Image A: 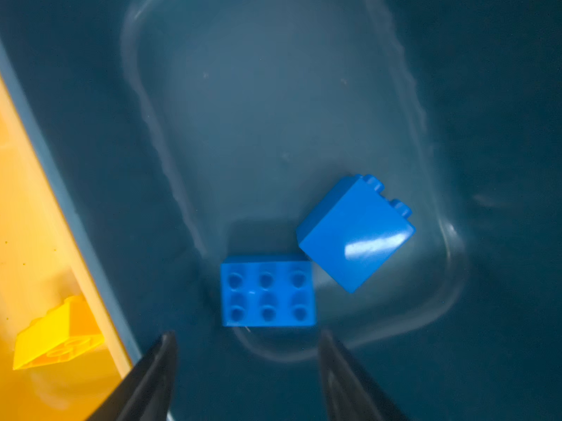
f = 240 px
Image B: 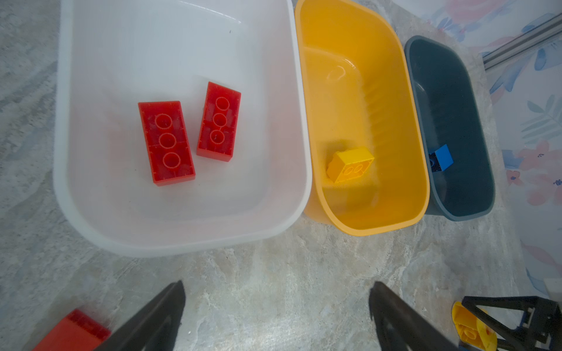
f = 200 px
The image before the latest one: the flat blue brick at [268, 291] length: 0.050 m
